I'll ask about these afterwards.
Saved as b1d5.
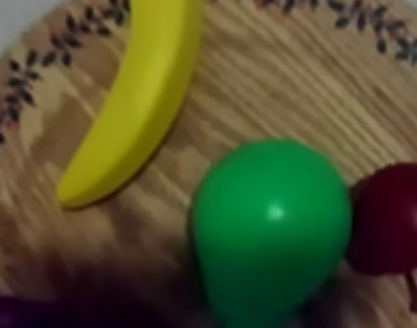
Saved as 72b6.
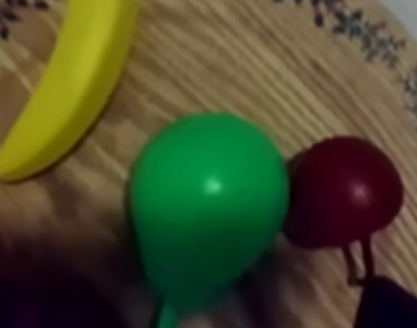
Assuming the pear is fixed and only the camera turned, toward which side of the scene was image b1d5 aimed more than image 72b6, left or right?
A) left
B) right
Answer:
A) left
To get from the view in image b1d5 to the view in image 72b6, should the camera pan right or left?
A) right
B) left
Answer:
A) right
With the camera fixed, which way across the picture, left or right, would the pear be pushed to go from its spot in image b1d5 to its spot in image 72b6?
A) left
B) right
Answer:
A) left
